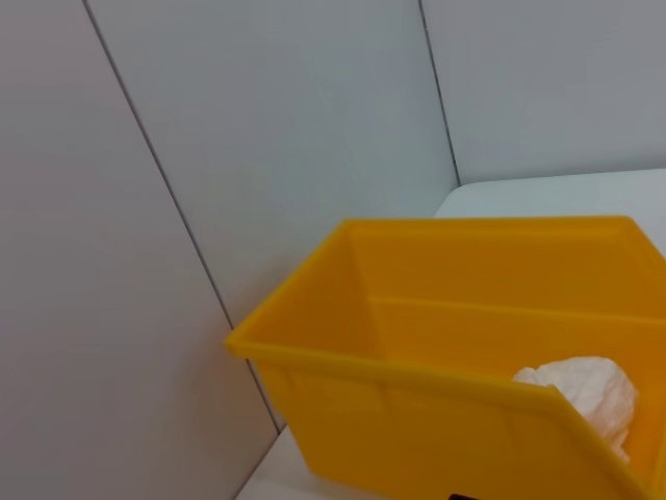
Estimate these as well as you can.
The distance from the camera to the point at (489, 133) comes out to 27.1 inches.
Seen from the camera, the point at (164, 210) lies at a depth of 14.5 inches.
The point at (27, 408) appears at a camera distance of 11.7 inches.
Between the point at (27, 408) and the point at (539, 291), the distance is 11.1 inches.
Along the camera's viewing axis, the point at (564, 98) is 25.1 inches out.
